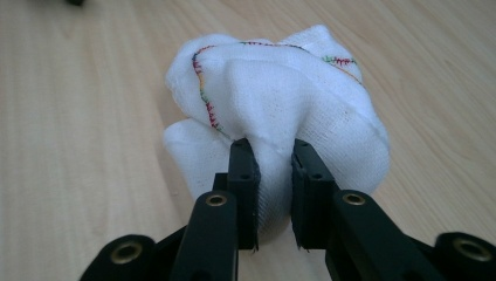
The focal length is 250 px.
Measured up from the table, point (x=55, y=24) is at 0.0 cm.
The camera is 13.9 cm above the table.
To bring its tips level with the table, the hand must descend 3.8 cm.
